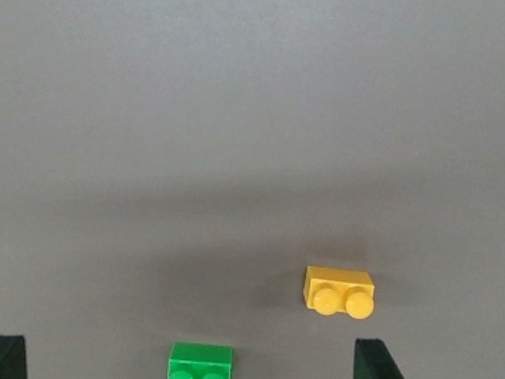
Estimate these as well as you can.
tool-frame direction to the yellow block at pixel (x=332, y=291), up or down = down
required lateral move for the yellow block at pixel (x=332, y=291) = right
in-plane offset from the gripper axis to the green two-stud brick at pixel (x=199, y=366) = left: 18 mm, then down: 196 mm
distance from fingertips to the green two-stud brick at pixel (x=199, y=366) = 420 mm
